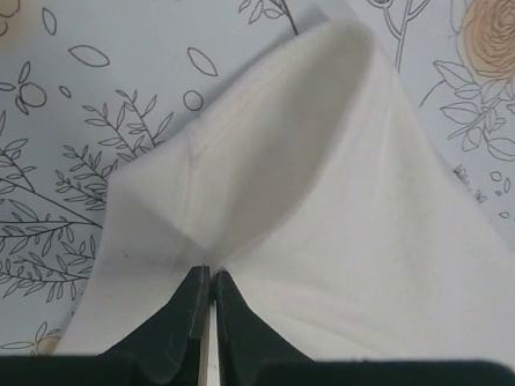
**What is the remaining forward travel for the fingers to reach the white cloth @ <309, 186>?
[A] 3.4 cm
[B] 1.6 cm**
[A]

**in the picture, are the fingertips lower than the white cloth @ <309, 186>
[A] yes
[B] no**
[A]

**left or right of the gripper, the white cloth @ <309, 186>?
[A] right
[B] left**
[A]

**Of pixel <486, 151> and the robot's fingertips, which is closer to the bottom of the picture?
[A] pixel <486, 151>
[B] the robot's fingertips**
[B]

